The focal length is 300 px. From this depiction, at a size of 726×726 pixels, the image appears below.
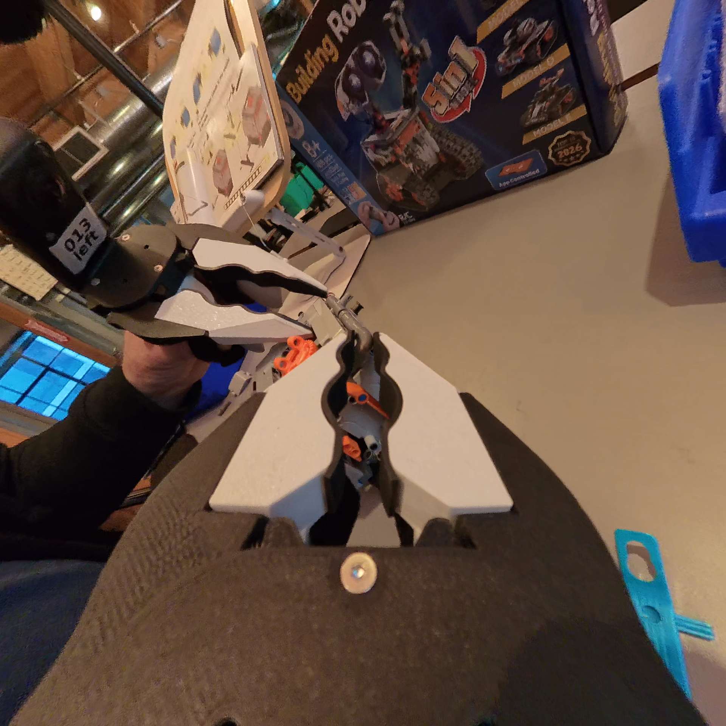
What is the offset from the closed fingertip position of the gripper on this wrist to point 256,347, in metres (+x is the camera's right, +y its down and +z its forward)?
(-0.082, 0.003, 0.081)

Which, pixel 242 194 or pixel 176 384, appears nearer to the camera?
pixel 176 384

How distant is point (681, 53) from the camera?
0.363 ft

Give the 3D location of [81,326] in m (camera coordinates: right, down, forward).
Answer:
(-4.480, -0.587, 4.847)

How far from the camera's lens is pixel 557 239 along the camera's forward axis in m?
0.238

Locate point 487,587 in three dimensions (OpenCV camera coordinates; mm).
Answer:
(20, 35, 48)

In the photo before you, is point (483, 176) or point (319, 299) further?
point (483, 176)

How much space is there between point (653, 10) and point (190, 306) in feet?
1.802

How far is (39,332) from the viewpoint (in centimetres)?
394.5

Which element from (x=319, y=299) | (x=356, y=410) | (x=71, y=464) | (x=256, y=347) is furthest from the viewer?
(x=71, y=464)

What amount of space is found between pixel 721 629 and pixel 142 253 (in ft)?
1.111

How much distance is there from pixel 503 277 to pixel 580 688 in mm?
260

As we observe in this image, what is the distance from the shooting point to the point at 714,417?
12.8 centimetres

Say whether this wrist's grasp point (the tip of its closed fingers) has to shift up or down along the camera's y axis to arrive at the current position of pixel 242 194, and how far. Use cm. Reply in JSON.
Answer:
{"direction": "up", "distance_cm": 19.4}

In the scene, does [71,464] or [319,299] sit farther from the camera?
[71,464]

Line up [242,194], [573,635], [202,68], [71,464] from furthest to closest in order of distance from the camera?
[202,68], [242,194], [71,464], [573,635]

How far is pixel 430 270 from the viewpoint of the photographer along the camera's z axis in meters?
0.337

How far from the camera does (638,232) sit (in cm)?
19.6

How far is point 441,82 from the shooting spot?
0.851ft

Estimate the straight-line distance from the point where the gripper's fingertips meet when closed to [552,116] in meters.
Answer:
0.254

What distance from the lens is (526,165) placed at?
0.287 m

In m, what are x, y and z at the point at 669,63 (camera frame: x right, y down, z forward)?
(0.109, -0.107, 0.109)

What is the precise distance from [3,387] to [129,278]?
6.689 metres

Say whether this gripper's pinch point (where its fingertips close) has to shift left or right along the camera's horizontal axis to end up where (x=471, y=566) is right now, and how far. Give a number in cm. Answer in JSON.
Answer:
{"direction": "right", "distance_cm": 1.7}

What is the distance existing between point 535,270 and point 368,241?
0.325 m

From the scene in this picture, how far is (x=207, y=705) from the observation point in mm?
37

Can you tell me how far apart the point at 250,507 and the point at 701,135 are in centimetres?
21.8
